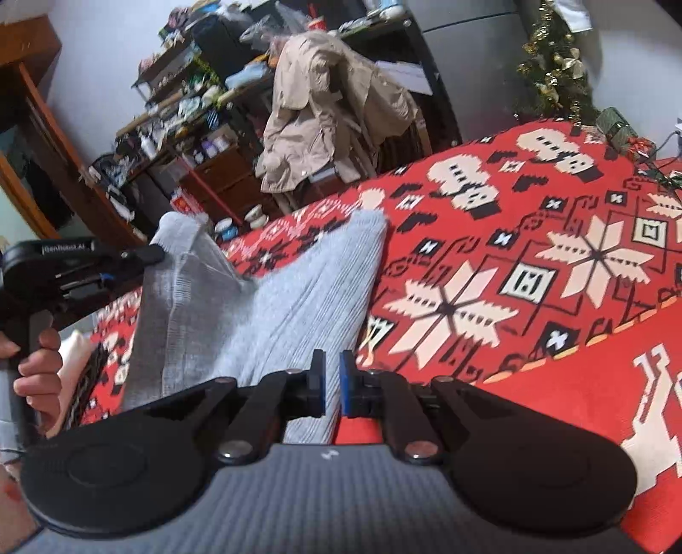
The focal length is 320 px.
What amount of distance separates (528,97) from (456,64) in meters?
0.374

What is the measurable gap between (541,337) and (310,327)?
165mm

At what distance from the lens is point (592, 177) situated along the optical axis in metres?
0.219

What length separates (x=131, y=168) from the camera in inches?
74.32

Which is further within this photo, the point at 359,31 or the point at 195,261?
the point at 359,31

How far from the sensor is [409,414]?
0.223 feet

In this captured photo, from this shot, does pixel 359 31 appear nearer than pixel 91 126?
Yes

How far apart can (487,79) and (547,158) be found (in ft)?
4.026

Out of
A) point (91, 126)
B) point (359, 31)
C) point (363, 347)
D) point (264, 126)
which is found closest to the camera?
point (363, 347)

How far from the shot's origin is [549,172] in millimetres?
258

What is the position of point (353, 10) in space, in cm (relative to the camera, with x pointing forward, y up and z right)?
(129.8, 152.2, 12.8)

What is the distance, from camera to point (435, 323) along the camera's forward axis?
0.700ft

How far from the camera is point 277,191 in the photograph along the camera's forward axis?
100.5 cm

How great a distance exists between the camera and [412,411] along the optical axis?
0.069 metres

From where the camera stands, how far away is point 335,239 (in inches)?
12.33

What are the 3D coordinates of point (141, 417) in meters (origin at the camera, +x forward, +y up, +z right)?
(0.058, -0.032, -0.044)

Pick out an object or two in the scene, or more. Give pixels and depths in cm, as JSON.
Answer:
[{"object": "beige coat", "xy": [324, 106], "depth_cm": 82.2}, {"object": "grey ribbed knit garment", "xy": [298, 298], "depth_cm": 27.0}, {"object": "red patterned blanket", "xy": [532, 264], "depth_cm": 20.1}]

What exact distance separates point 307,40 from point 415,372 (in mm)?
973
